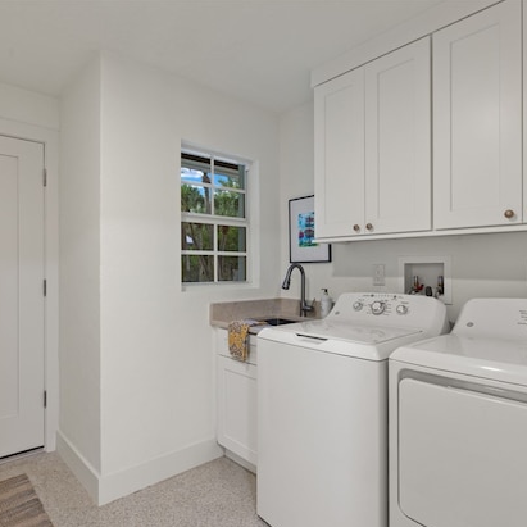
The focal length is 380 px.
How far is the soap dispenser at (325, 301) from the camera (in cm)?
247.7
